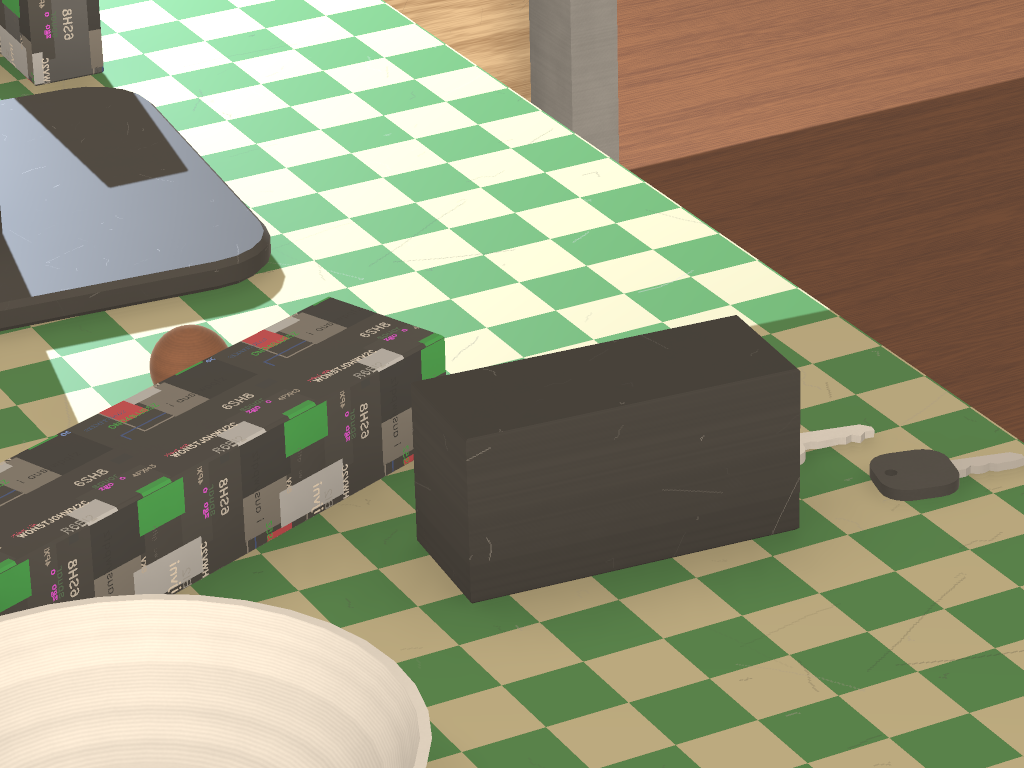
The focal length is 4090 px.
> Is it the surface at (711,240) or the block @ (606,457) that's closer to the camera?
the block @ (606,457)
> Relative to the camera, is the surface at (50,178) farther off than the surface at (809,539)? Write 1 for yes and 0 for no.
1
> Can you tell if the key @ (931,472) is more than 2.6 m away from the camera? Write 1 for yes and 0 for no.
0
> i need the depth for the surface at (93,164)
1.41 m
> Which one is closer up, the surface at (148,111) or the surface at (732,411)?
the surface at (732,411)
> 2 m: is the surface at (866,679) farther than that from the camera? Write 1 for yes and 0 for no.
0
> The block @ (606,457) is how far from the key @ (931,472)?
0.11 m
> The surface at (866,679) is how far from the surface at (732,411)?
0.09 m
